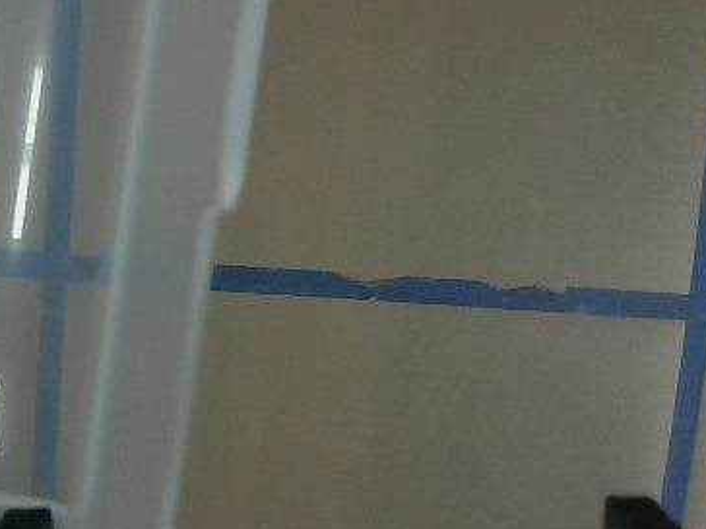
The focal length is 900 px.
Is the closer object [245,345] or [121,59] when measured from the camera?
[121,59]

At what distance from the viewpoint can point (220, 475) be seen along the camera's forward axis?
1.114 ft

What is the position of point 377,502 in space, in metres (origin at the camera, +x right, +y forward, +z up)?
(0.009, 0.350, -0.089)

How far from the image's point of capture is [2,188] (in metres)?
0.308

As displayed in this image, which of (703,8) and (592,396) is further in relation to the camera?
(592,396)

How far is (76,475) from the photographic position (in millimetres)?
332

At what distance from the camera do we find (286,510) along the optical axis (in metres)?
0.346

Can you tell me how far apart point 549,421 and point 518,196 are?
0.086 m

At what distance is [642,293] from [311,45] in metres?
0.152

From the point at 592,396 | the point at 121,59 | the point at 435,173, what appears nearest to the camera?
the point at 121,59

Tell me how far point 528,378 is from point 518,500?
0.157ft

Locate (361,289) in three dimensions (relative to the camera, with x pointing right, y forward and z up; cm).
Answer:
(0.3, 33.3, -0.9)

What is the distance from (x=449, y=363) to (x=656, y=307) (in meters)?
0.079

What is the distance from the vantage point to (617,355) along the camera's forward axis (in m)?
0.350

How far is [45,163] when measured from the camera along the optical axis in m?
0.308

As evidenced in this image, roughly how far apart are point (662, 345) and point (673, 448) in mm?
41

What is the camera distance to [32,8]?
0.297 metres

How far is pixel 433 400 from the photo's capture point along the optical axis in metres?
0.345

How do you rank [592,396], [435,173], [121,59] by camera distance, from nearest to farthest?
[121,59] → [435,173] → [592,396]

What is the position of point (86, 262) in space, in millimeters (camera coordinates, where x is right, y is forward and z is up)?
(-96, 317, 0)

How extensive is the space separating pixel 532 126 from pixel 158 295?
0.484 feet

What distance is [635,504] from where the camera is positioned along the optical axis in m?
0.147

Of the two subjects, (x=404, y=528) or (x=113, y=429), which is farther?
(x=404, y=528)
